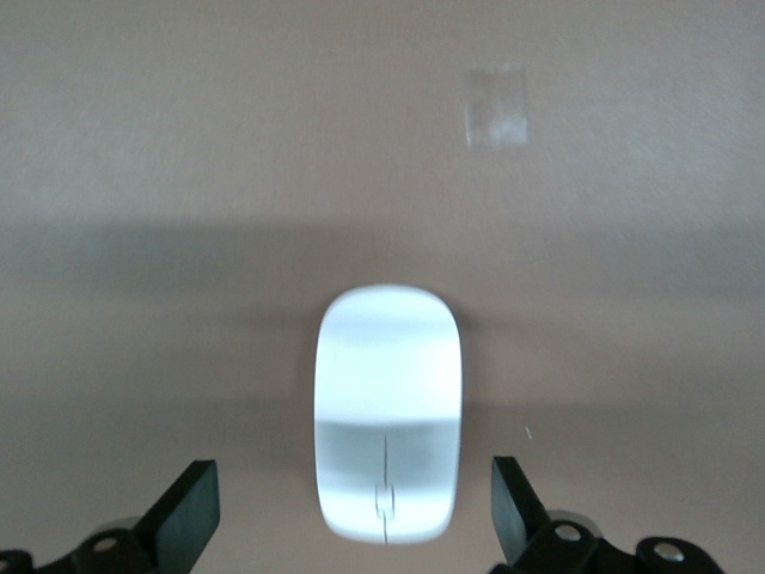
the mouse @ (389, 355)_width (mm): 61
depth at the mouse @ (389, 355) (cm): 19
